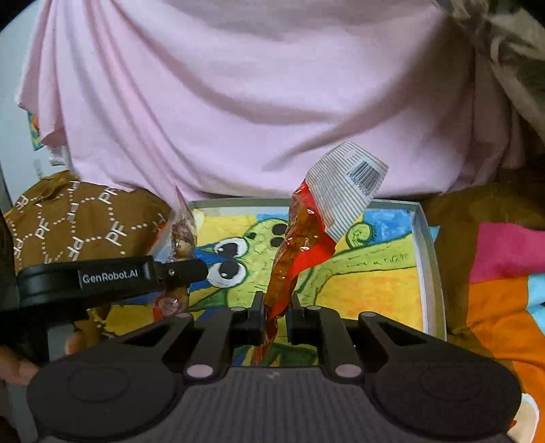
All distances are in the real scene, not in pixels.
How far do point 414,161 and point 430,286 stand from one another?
0.596ft

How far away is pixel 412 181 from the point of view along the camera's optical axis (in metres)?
0.30

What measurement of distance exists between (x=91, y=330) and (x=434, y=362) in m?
0.36

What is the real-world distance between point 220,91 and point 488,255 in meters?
0.39

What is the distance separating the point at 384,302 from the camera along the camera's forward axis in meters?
0.23

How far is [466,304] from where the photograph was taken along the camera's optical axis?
0.17 m

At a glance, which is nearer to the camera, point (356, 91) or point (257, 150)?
point (356, 91)

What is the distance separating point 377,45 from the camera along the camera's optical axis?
10.11 inches

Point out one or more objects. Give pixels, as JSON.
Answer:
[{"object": "red sauce packet", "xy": [299, 252]}]

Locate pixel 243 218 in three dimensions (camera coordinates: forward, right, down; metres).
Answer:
(0.381, -0.046, -0.028)

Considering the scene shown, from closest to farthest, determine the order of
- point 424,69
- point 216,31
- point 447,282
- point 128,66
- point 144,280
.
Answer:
point 144,280
point 447,282
point 424,69
point 216,31
point 128,66

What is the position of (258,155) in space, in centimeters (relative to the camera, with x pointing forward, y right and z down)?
(34.7, -2.3, -11.6)

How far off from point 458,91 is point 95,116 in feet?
2.06

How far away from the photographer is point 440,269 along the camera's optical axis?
0.21 metres

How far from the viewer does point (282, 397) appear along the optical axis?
4.7 centimetres

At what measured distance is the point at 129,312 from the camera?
26.6 cm

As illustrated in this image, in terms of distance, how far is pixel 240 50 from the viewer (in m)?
0.29

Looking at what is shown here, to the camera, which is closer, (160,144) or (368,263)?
(368,263)
